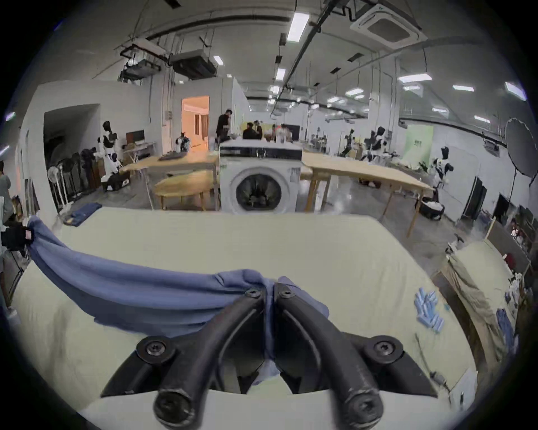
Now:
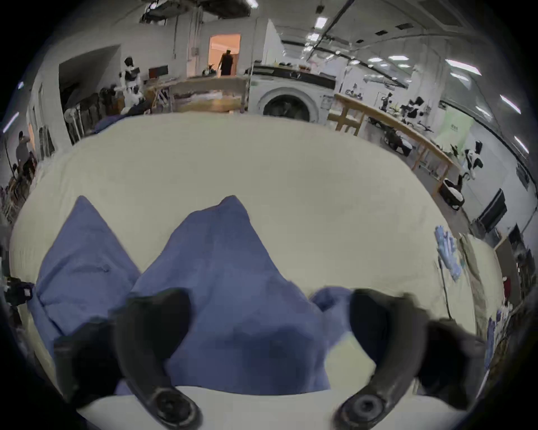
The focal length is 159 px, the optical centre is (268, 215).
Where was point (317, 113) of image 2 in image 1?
[288, 187]
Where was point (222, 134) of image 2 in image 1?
[200, 257]
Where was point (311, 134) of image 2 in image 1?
[285, 232]
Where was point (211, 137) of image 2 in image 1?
[189, 263]
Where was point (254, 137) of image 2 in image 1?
[230, 259]
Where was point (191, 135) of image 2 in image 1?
[170, 259]
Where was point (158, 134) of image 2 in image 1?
[138, 252]
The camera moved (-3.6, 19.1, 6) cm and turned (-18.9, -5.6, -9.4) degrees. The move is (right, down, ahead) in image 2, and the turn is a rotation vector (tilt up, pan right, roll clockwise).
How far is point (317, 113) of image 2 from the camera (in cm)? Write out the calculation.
In image 1: (288, 187)
Lens distortion: too large to triangulate
Estimated depth ≈ 94.8 cm
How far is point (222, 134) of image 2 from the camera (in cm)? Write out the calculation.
In image 1: (200, 257)
Lens distortion: too large to triangulate
Estimated depth ≈ 44.0 cm
